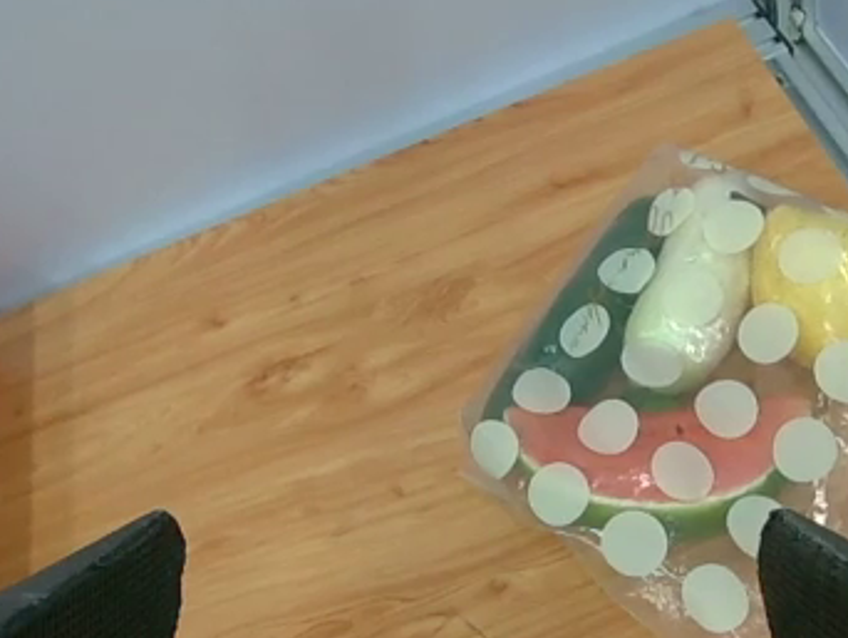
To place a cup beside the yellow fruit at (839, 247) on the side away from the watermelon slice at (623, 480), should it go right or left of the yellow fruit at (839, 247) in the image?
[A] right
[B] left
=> [A] right
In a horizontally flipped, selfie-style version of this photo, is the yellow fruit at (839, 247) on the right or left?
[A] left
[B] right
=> [A] left
